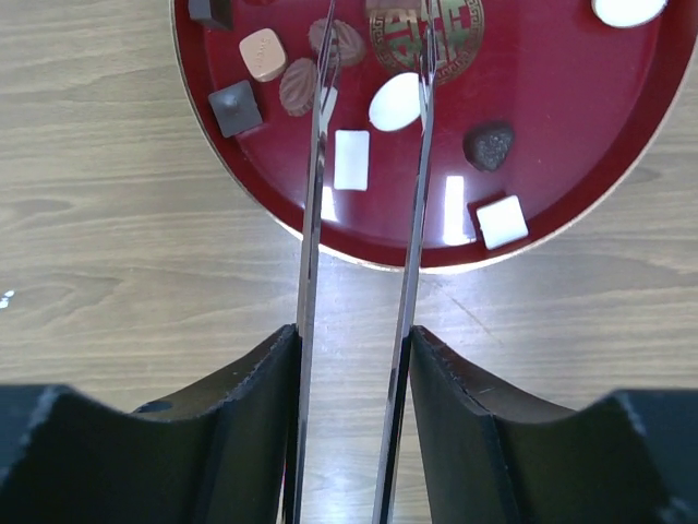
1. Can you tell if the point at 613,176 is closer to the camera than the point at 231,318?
Yes.
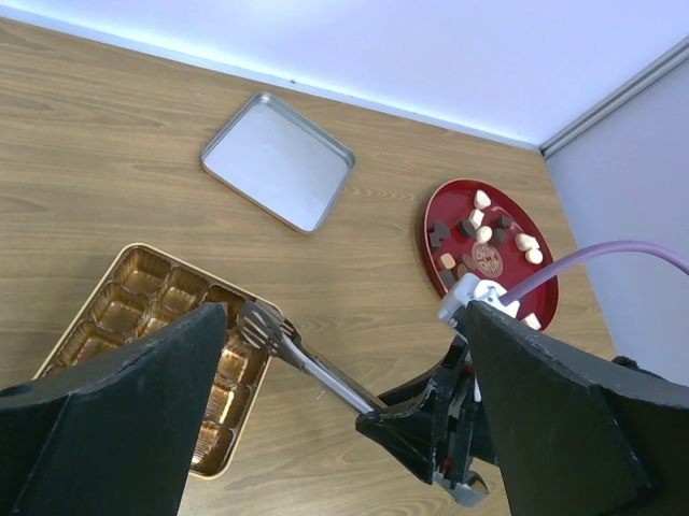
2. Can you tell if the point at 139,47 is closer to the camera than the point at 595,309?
Yes.
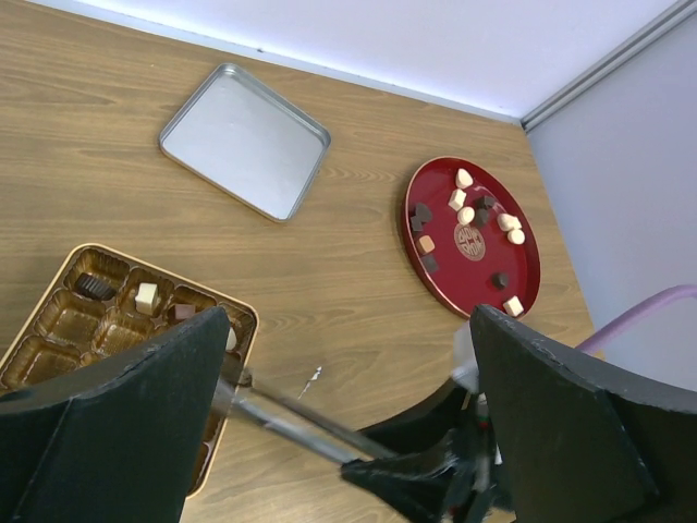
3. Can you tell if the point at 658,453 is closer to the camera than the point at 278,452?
Yes.
